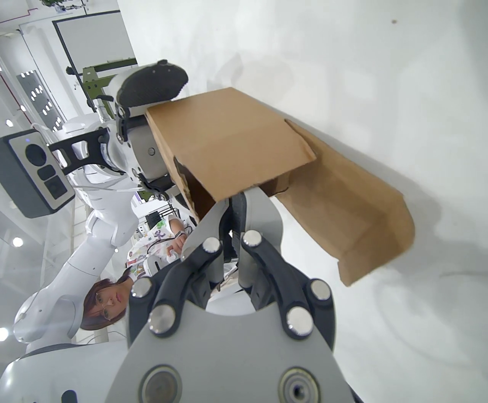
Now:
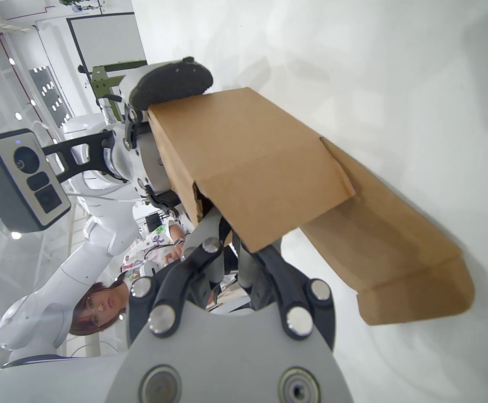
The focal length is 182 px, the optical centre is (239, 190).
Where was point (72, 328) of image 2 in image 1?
[84, 320]
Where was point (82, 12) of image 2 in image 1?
[66, 12]
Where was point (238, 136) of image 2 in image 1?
[217, 122]
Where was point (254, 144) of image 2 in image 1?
[230, 127]
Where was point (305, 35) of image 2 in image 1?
[265, 35]
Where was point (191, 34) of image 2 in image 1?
[176, 34]
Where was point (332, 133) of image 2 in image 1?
[293, 114]
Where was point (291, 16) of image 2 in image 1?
[254, 20]
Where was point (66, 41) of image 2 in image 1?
[52, 43]
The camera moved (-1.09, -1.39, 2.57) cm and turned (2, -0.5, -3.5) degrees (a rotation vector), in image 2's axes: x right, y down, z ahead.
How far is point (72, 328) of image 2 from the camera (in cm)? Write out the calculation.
Match in image 1: (84, 320)
Lens distortion: too large to triangulate
Estimated depth ≈ 62.3 cm
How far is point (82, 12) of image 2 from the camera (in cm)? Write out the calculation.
Match in image 1: (66, 12)
Lens distortion: too large to triangulate
Estimated depth ≈ 369.2 cm
